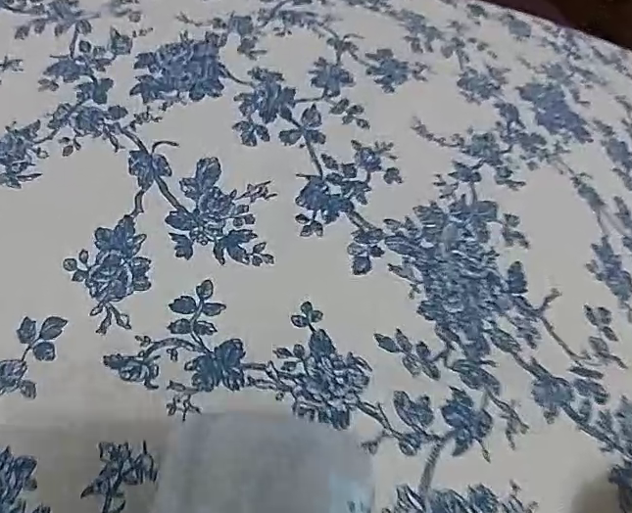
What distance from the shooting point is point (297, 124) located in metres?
0.288

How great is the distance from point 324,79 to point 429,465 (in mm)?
213

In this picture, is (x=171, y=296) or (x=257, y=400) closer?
(x=257, y=400)

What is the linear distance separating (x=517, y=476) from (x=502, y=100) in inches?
9.54

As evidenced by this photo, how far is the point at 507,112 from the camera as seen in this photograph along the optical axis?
1.145ft

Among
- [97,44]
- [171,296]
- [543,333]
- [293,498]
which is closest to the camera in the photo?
[293,498]

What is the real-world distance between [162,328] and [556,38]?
429 millimetres

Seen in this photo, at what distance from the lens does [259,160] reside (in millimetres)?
265

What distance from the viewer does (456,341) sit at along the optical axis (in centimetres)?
22.4

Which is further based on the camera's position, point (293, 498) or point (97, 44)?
point (97, 44)

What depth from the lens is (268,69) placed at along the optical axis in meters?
0.318

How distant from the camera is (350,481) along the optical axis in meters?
0.129

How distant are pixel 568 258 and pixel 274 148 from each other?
146mm

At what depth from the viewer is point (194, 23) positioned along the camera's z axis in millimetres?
338

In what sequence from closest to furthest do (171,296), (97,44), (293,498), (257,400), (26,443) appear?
(293,498), (26,443), (257,400), (171,296), (97,44)

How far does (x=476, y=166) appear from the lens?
301 millimetres

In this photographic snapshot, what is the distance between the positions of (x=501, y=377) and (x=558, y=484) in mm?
45

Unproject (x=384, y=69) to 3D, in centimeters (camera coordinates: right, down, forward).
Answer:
(4.2, -11.1, 34.2)

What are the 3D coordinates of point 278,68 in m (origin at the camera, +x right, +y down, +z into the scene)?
(-0.017, -0.105, 0.321)

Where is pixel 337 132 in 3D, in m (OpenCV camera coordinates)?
(0.012, -0.061, 0.290)

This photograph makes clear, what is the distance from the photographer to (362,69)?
33.7 cm

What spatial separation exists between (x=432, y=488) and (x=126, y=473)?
98 millimetres

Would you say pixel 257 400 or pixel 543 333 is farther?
pixel 543 333
